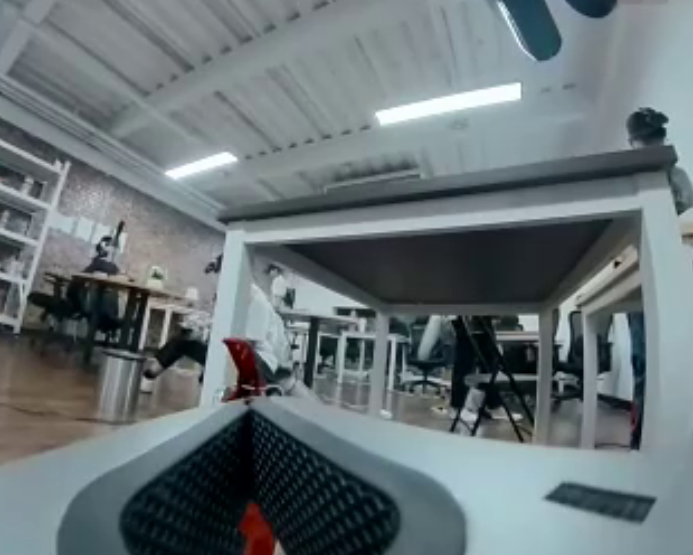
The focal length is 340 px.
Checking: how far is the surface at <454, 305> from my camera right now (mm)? around 1548 mm
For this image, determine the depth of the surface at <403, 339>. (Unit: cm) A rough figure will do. around 536 cm
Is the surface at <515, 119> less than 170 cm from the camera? no
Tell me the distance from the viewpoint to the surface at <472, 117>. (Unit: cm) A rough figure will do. around 339 cm
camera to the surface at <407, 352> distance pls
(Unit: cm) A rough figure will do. around 542 cm
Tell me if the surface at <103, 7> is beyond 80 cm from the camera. yes
